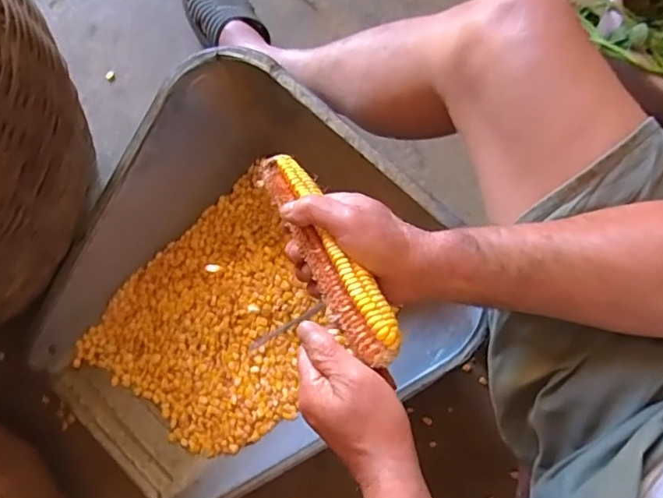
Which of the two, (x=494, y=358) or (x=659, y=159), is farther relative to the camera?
(x=494, y=358)

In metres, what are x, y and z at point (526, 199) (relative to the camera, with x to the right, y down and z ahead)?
(0.160, -0.041, 0.451)

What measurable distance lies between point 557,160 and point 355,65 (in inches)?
10.16

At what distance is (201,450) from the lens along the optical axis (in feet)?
2.199

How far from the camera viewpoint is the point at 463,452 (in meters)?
0.764

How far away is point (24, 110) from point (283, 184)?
9.21 inches

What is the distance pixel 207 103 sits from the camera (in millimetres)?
631

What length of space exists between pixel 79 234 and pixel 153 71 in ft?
1.061

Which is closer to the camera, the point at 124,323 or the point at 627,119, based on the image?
the point at 627,119

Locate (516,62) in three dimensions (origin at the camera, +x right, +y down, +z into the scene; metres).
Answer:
(0.145, -0.146, 0.432)

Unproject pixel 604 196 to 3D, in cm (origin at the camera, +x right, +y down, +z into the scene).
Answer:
(20.4, -3.9, 41.1)

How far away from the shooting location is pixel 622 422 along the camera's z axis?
388 millimetres

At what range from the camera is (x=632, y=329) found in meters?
0.382

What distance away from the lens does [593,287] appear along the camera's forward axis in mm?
370

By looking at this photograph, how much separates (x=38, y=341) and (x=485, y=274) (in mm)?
532

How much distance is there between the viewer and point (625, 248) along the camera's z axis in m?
0.359

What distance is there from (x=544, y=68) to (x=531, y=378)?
243mm

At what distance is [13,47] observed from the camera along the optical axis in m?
0.454

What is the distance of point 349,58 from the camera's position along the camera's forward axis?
1.976 feet

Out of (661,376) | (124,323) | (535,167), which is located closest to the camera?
(661,376)

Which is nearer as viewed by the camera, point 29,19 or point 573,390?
point 573,390

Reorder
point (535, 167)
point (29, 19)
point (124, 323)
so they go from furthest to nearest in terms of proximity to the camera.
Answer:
point (124, 323), point (29, 19), point (535, 167)

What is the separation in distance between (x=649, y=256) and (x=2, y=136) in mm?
499
